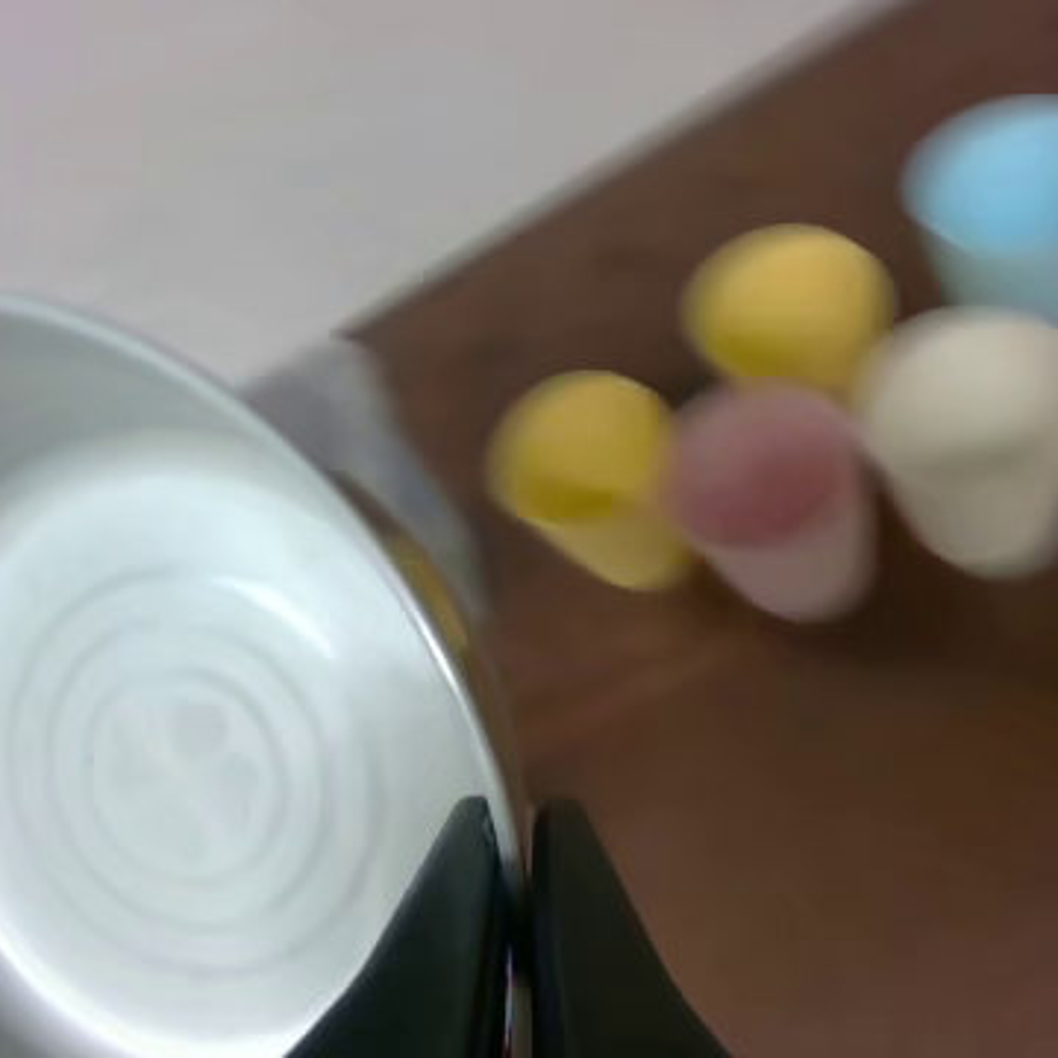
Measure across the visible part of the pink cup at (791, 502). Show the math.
Actual span ≈ 7.2 cm
Endpoints: (668, 502), (868, 502)
Span in pixels = 868 - 668 = 200 px
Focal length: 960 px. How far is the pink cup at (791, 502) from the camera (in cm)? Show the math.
Depth = focal length × actual span / span in pixels = 960 × 7.2 / 200 = 34.6 cm
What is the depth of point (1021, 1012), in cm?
30.6
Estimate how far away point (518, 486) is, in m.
0.420
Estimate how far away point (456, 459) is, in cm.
53.7
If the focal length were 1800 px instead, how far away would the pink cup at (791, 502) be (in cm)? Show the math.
Depth = focal length × actual span / span in pixels = 1800 × 7.2 / 200 = 64.8 cm
